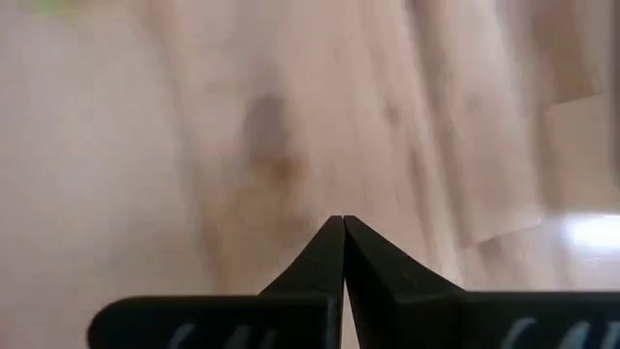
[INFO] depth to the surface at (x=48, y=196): 97 mm
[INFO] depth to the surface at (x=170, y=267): 104 mm
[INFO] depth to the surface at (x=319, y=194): 115 mm
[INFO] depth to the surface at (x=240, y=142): 110 mm
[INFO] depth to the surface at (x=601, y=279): 141 mm
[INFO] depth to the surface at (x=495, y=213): 131 mm
